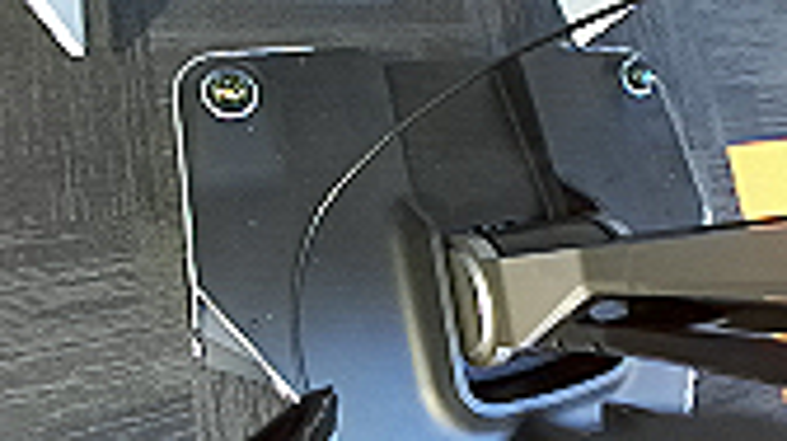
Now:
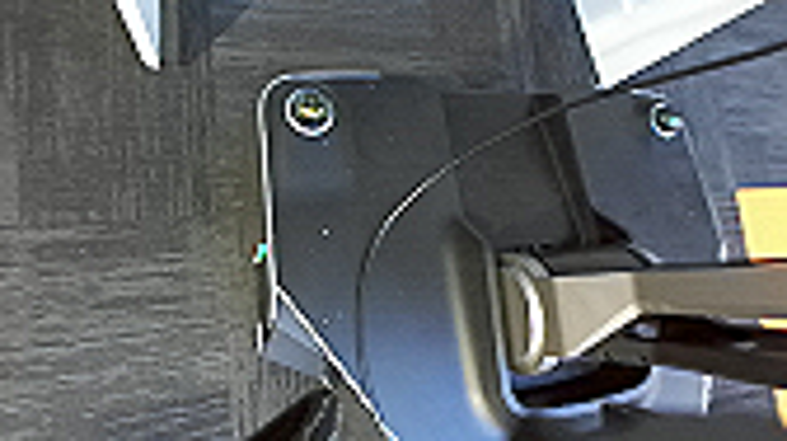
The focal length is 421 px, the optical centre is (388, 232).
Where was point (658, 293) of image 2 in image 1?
[606, 271]
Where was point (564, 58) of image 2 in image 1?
[535, 17]
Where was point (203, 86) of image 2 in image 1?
[141, 73]
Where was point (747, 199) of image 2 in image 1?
[739, 155]
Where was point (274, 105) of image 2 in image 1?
[189, 88]
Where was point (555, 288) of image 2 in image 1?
[501, 271]
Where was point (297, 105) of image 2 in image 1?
[213, 86]
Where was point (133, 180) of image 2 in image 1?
[71, 179]
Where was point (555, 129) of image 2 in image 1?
[517, 95]
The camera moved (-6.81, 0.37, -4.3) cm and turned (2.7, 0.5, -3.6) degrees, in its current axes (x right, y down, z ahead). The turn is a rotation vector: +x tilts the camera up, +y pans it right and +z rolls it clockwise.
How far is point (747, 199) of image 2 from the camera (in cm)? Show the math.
In image 1: (739, 155)
Lens distortion: small
Corrected for the turn = (739, 155) rotated by (-2.7, -0.5, 3.6) degrees = (734, 198)
Disparity in x = 734 − 747 = -13 px
Pixels from centre = 734 − 388 = 346 px
Depth = (focal length × move right − pixels from centre × move ahead) / disparity = (421 × (-6.81) − 346 × (-4.3)) / (-13) = (-2867.01 − (-1487.8)) / (-13) = -1379.21 / (-13) = 106.1 cm
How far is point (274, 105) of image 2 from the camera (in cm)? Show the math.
In image 1: (189, 88)
Lens distortion: small
Corrected for the turn = (189, 88) rotated by (-2.7, -0.5, 3.6) degrees = (196, 97)
Disparity in x = 196 − 274 = -78 px
Pixels from centre = 196 − 388 = -192 px
Depth = (focal length × move right − pixels from centre × move ahead) / disparity = (421 × (-6.81) − (-192) × (-4.3)) / (-78) = (-2867.01 − 825.6) / (-78) = -3692.61 / (-78) = 47.3 cm
